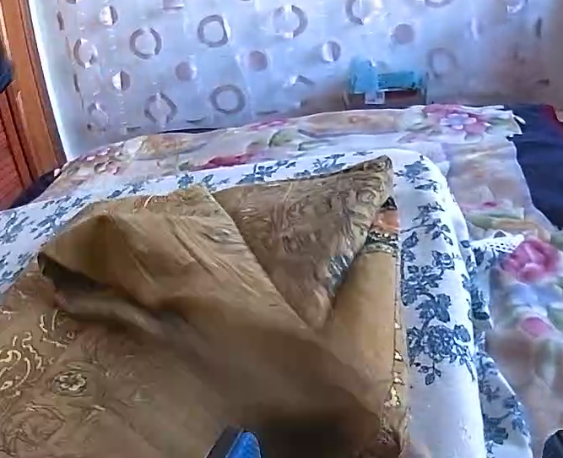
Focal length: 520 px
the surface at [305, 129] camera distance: 1.40 meters
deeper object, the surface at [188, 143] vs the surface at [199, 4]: the surface at [199, 4]
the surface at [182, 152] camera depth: 1.45 meters
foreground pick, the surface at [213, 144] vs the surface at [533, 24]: the surface at [213, 144]
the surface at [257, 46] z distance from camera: 2.09 meters
